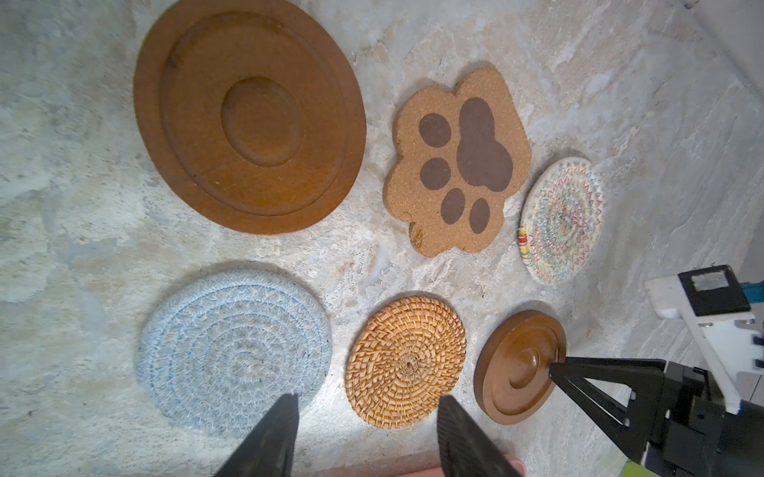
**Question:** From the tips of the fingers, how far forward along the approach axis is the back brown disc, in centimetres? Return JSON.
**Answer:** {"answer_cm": 9.2}

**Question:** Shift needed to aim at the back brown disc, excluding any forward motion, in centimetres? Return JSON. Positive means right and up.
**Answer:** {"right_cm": -6.1, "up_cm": 8.3}

